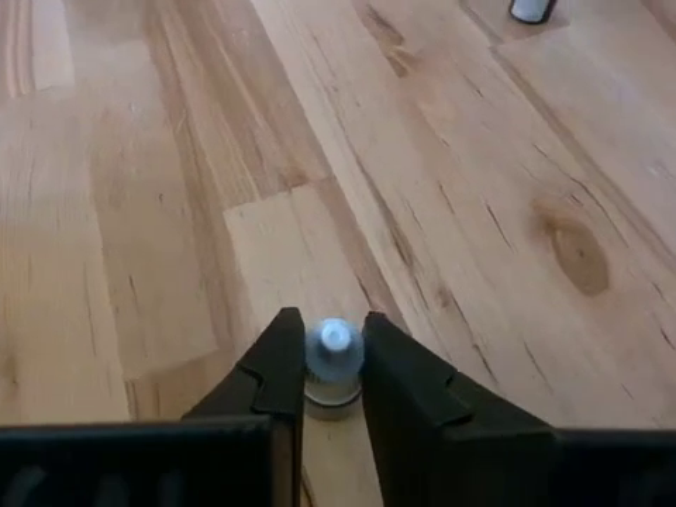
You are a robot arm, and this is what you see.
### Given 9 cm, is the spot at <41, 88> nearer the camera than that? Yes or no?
no

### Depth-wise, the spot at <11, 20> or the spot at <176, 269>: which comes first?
spot at <176, 269>

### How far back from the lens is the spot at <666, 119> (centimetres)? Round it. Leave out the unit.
20

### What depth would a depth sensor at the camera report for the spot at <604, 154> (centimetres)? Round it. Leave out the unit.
19

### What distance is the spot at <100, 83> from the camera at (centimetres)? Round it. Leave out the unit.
19

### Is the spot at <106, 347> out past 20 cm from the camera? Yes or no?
no

